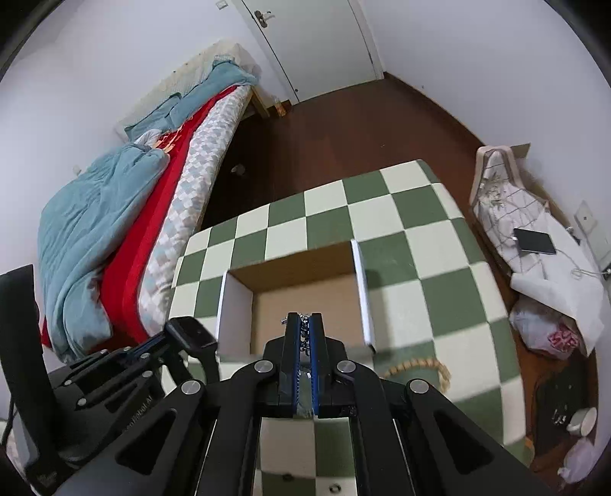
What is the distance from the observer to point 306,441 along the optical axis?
0.222 m

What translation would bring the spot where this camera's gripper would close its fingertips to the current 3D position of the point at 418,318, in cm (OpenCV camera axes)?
(13.6, 3.5, 12.3)

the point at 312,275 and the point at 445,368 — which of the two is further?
the point at 312,275

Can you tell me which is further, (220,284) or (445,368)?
(220,284)

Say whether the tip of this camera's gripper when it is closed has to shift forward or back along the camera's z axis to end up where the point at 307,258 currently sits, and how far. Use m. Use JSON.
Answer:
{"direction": "forward", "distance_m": 0.163}

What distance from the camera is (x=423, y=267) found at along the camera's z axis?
28.2 centimetres

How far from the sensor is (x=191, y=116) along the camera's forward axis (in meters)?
1.322

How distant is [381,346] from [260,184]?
4.107ft

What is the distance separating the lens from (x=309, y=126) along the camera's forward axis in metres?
1.528

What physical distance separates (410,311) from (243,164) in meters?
1.606

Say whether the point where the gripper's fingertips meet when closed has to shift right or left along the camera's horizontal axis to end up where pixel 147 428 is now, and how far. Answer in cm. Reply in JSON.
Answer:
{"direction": "left", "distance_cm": 4.4}

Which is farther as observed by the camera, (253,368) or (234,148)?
(234,148)

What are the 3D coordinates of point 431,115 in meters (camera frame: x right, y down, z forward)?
(0.809, -0.913, 1.127)

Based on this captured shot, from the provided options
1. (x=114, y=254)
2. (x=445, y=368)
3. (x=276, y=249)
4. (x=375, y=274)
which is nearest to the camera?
(x=445, y=368)

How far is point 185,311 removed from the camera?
1.325 feet

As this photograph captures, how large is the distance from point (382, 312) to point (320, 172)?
104.4 centimetres

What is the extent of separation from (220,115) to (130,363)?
1292 mm

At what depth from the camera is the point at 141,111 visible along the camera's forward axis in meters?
1.552

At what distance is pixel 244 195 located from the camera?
132.5 centimetres

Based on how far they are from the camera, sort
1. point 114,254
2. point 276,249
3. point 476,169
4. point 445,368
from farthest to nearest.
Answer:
point 114,254 → point 476,169 → point 276,249 → point 445,368

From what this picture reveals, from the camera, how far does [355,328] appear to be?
276 mm

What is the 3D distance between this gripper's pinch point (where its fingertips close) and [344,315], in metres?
0.174

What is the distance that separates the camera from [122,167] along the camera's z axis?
2.247ft

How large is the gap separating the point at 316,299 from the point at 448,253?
0.637ft

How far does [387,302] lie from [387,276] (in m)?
0.036

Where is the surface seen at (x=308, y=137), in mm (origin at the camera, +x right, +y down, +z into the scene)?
(30, -813, 1427)

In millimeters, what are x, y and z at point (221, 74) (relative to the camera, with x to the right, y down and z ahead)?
(-648, -1449, 1339)
